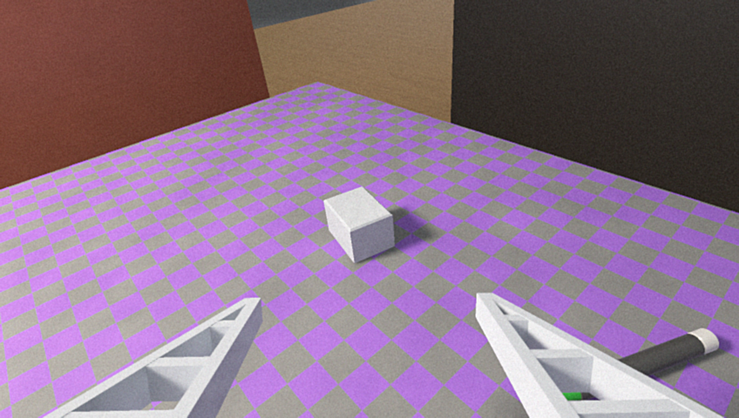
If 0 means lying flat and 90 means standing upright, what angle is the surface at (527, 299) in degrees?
0°
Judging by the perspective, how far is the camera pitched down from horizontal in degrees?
35°
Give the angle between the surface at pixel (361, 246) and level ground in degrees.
90°
